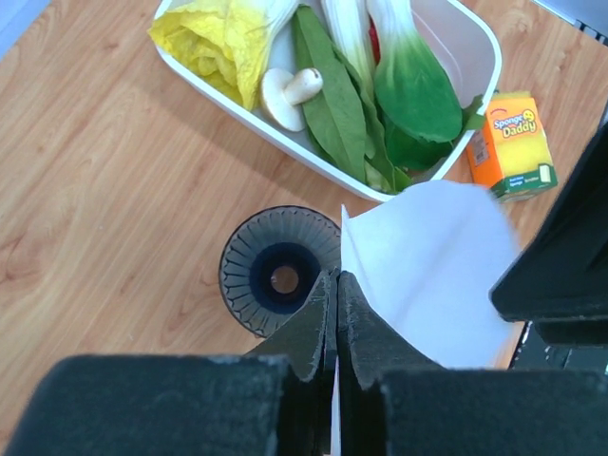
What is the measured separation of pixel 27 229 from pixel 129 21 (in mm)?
278

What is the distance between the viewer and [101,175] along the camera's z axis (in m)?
0.488

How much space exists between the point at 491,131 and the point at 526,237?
154 mm

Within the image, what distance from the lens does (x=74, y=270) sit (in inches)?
18.32

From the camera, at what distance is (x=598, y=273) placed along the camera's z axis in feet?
0.388

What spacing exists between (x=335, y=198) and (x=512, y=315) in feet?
1.227

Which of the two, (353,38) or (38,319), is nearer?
(38,319)

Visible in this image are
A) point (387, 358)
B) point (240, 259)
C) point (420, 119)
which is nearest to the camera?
point (387, 358)

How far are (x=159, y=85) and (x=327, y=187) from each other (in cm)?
23.9

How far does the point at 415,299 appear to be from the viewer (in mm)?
176

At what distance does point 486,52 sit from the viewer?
0.485 metres

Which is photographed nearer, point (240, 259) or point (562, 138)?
point (240, 259)

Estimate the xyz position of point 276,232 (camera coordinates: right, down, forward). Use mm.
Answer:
(-20, 3, 321)

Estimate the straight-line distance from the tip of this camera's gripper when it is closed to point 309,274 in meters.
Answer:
0.203

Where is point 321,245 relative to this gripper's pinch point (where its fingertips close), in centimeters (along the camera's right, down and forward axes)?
(0.2, -0.5, 17.6)

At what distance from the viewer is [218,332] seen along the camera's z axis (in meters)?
0.465

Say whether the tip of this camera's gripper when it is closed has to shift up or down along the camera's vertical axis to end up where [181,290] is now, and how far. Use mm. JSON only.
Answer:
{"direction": "down", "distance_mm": 51}

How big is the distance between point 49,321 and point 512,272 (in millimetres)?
468

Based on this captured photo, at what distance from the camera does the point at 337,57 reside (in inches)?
19.11

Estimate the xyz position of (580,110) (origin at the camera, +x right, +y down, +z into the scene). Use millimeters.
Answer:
(406, -173, 565)

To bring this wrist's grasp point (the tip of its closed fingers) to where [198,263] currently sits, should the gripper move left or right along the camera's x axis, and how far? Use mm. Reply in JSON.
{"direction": "left", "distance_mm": 131}

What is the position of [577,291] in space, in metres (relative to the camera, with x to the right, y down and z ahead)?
(0.087, 0.020, 0.122)

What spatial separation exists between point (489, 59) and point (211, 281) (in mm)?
424

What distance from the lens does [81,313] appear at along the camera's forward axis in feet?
1.500

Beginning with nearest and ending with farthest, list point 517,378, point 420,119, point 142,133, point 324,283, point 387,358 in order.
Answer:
point 517,378 → point 387,358 → point 324,283 → point 420,119 → point 142,133

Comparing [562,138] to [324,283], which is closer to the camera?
[324,283]

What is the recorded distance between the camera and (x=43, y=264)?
1.522ft
